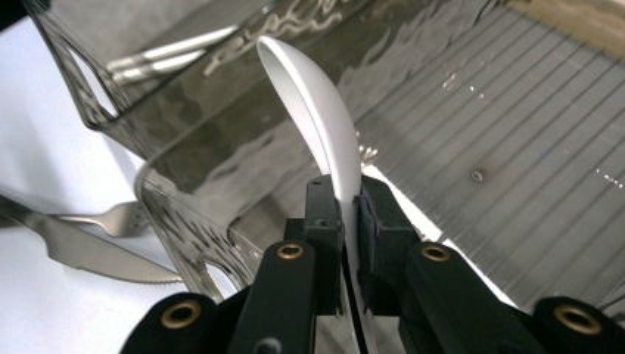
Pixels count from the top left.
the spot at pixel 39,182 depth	9.1 in
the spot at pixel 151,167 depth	4.8 in
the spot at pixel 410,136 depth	7.5 in
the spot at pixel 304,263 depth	2.6 in
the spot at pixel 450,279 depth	2.4 in
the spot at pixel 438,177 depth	7.0 in
